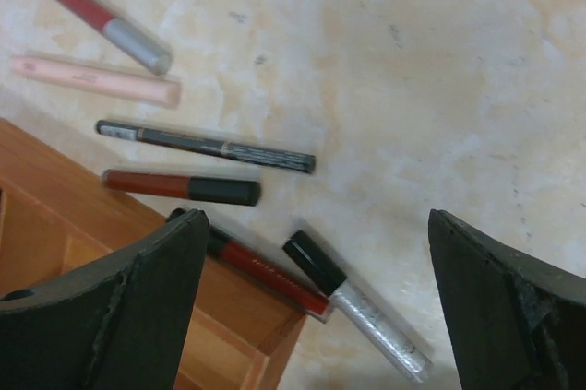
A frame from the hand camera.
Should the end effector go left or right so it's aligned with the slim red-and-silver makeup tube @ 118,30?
left
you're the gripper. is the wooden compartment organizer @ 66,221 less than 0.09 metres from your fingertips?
no
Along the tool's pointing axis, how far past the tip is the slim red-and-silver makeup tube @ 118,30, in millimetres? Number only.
118
